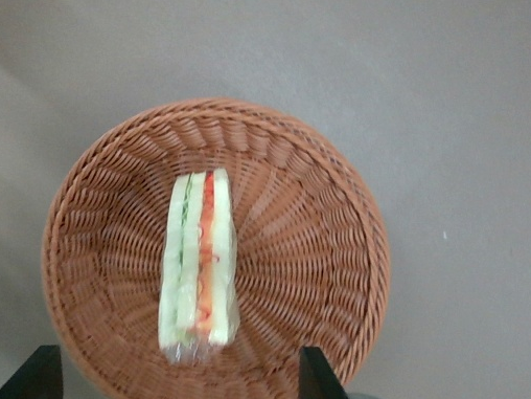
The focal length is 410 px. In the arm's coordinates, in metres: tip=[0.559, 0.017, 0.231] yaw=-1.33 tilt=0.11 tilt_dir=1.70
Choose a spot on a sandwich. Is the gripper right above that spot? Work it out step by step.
Sandwich: at (199, 273)
Going straight down, the gripper lands at: (215, 267)
Gap right in the image ≈ -0.011 m
Gap up in the image ≈ -0.004 m
Image right, in the arm's axes = (cos(yaw), sin(yaw)) = (cos(-1.33), sin(-1.33)) = (0.238, -0.971)
Image up, in the arm's axes = (-sin(yaw), cos(yaw)) = (0.971, 0.238)
Move = gap right × image right + gap up × image up = -0.011 × (0.238, -0.971) + (-0.004) × (0.971, 0.238) = (-0.007, 0.010) m
Goal = tip + move = (0.559, 0.017) + (-0.007, 0.010) = (0.552, 0.027) m
Distance to move = √((-0.007)² + 0.010²) = 0.012 m
Lined up (within 0.02 m)? 0.012 < 0.02, so yes
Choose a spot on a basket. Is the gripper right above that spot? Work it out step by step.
Basket: at (316, 249)
Going straight down, the gripper lands at: (215, 267)
Gap right in the image ≈ 0.083 m
Gap up in the image ≈ -0.006 m (measured parallel to the ground, though from here the point appears above the landing spot)
Image right, in the arm's axes = (cos(yaw), sin(yaw)) = (cos(-1.33), sin(-1.33)) = (0.238, -0.971)
Image up, in the arm's axes = (-sin(yaw), cos(yaw)) = (0.971, 0.238)
Move = gap right × image right + gap up × image up = 0.083 × (0.238, -0.971) + (-0.006) × (0.971, 0.238) = (0.014, -0.082) m
Goal = tip + move = (0.559, 0.017) + (0.014, -0.082) = (0.573, -0.065) m
Distance to move = √(0.014² + (-0.082)²) = 0.083 m
Lined up (within 0.02 m)? 0.083 ≥ 0.02, so no
